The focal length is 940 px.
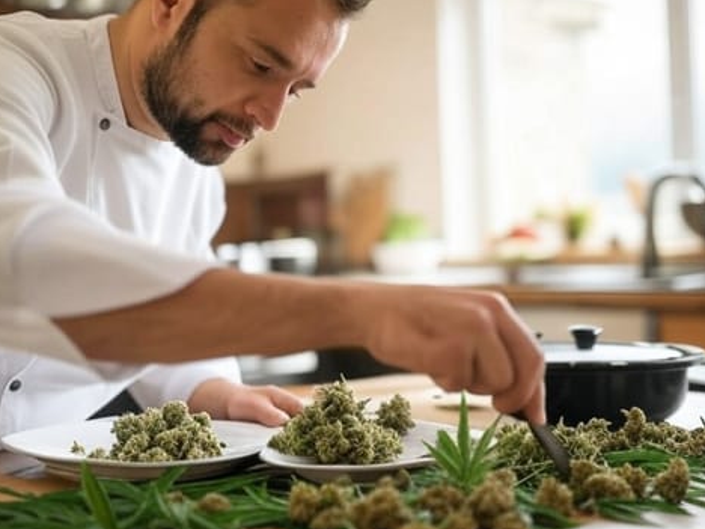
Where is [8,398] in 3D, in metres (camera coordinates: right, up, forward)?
(-0.50, -0.19, 1.35)

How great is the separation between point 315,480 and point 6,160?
43cm

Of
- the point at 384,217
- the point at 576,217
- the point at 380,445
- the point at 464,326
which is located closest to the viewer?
the point at 464,326

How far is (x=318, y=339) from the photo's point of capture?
0.82 m

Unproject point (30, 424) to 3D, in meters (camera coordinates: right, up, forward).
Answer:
(-0.49, -0.24, 1.41)

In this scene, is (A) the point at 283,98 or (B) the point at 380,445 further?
(A) the point at 283,98

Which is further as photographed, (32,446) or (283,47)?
(283,47)

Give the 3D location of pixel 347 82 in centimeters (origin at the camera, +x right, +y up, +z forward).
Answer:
(-3, 96, 499)

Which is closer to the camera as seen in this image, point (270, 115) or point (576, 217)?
point (270, 115)

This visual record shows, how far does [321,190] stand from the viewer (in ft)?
16.8

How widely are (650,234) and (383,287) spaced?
270 cm

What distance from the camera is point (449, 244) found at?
453cm

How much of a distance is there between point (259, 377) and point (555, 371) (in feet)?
6.85

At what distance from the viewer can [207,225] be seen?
6.12 ft

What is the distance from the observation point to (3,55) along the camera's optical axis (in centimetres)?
119

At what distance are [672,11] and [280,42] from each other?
9.29 feet

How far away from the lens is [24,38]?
1.32 metres

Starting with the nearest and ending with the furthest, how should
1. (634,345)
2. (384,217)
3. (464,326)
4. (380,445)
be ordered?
(464,326) → (380,445) → (634,345) → (384,217)

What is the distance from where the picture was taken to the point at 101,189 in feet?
5.04

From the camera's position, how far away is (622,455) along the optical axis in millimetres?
953

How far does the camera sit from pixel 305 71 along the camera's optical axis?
1.35m

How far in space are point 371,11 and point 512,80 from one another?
83 cm

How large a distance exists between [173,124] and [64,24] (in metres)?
0.23
